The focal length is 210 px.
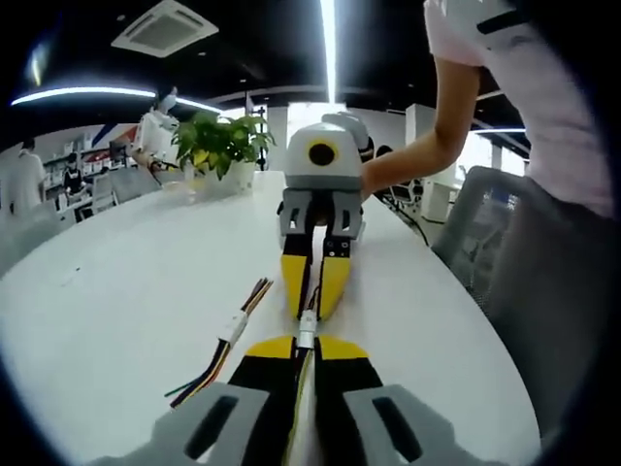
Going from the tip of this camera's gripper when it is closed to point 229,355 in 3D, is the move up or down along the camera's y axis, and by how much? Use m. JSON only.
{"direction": "down", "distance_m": 0.034}

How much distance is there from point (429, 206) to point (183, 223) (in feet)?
12.245

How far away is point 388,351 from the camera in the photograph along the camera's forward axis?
0.132 m

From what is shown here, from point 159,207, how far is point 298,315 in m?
0.690

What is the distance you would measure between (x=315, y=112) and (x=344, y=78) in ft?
5.100

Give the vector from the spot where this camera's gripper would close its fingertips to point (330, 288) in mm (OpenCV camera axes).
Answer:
(18, -16, 22)

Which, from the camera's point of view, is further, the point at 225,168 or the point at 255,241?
the point at 225,168

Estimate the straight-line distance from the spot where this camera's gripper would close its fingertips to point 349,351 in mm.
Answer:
45

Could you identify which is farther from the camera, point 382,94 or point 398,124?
point 398,124

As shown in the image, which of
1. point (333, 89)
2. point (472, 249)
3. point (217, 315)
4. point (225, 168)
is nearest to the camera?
point (217, 315)

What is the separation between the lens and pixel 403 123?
4.456m

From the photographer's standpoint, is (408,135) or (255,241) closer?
(255,241)

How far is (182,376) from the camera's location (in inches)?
3.93

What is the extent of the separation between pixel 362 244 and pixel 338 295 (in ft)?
0.616

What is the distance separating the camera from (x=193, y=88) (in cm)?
326.1

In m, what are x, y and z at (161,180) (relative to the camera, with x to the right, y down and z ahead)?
(-0.933, -0.386, 1.004)

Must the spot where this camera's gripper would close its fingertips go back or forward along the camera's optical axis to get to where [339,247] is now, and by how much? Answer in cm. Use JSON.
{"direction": "forward", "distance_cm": 4.1}

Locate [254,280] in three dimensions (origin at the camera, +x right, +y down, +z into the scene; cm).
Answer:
(-6.2, 4.4, 22.2)

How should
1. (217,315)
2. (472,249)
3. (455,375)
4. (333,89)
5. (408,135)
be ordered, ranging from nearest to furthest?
1. (455,375)
2. (217,315)
3. (472,249)
4. (333,89)
5. (408,135)

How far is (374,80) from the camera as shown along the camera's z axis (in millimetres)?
3128

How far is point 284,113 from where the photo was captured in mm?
4777

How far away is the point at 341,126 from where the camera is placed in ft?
0.591

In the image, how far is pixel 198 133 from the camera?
52.9cm

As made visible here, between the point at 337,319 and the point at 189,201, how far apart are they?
0.667 metres

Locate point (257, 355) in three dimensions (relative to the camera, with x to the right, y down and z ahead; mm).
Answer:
(-23, 51, 79)

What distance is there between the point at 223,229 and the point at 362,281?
275 mm

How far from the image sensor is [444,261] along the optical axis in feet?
0.918
